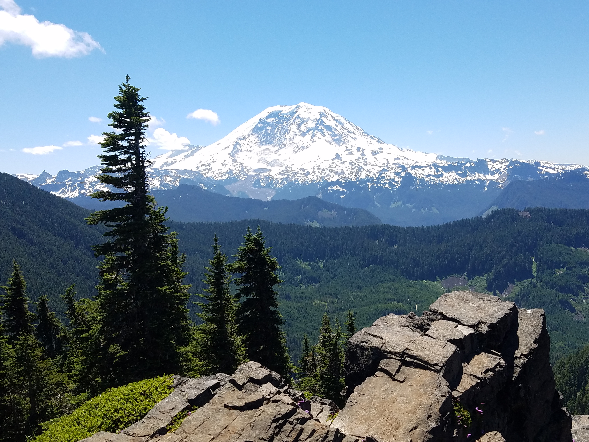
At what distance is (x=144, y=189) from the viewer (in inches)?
1186

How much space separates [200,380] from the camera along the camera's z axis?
20.1m

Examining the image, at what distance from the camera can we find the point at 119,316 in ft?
96.2

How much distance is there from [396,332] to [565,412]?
1614cm

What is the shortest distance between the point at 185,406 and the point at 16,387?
25280 mm

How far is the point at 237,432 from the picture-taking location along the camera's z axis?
15.1m

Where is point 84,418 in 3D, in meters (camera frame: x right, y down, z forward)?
(-9.79, 9.32, 18.12)

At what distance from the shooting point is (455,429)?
54.2ft

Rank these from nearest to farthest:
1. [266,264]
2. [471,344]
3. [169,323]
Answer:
[471,344] < [169,323] < [266,264]

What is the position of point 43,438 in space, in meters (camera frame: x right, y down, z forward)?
(-11.18, 9.76, 17.45)

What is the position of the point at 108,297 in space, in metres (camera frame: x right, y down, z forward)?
(-14.15, 5.89, 29.49)

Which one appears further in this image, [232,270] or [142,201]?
[232,270]

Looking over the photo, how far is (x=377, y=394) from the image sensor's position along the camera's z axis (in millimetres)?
17688

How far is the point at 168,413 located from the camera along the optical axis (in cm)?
1720

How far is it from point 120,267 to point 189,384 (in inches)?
543

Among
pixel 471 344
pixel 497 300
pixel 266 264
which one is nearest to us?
pixel 471 344

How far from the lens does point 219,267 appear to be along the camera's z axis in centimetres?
3754

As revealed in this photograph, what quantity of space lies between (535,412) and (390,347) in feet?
40.1

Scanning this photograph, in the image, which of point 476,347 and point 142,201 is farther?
point 142,201

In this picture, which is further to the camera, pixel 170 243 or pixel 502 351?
pixel 170 243

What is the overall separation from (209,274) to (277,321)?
8324 mm

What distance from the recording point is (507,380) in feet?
68.5

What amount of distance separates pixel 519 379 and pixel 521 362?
1.09m
